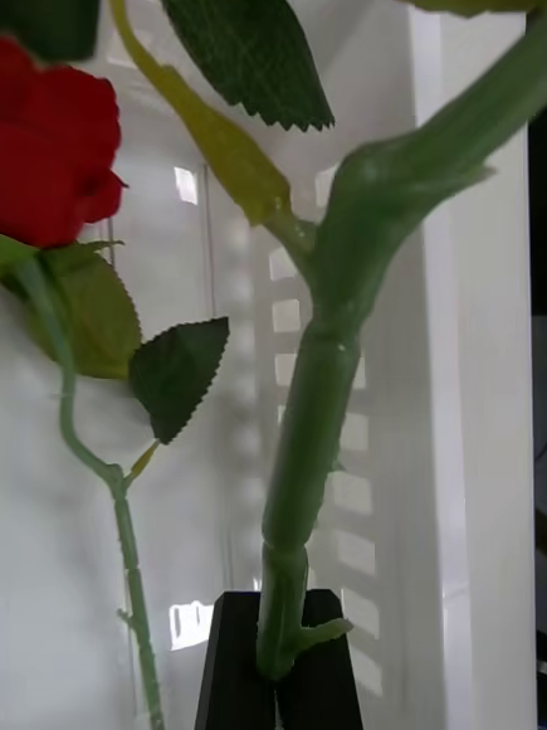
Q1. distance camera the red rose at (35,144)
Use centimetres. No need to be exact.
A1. 14 centimetres

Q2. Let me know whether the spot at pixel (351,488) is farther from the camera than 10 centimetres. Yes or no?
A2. yes

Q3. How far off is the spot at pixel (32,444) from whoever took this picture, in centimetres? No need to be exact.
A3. 20 centimetres

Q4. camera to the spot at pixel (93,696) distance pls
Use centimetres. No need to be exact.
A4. 21 centimetres

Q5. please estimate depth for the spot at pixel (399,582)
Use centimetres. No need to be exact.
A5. 19 centimetres

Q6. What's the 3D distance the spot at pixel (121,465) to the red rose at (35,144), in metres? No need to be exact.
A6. 0.13 metres

